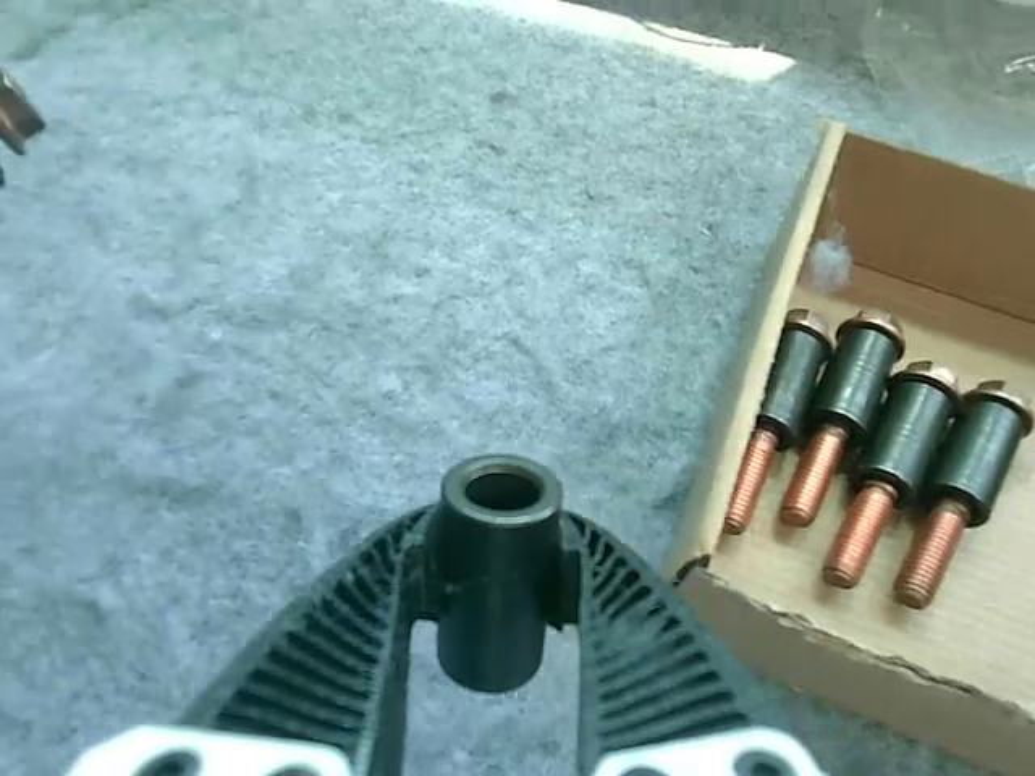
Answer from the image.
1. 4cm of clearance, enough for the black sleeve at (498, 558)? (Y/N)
Y
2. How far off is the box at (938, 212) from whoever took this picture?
Depth: 23.1cm.
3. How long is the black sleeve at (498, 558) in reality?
Roughly 3.9cm.
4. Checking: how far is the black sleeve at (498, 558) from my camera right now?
I'd say 10.9cm.
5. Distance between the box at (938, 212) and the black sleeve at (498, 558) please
Roughly 19.7cm.
